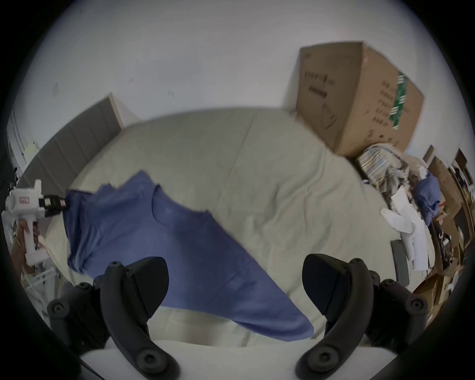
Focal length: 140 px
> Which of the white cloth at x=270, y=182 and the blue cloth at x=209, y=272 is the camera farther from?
the white cloth
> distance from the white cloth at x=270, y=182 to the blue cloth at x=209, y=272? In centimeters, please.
27.0 centimeters
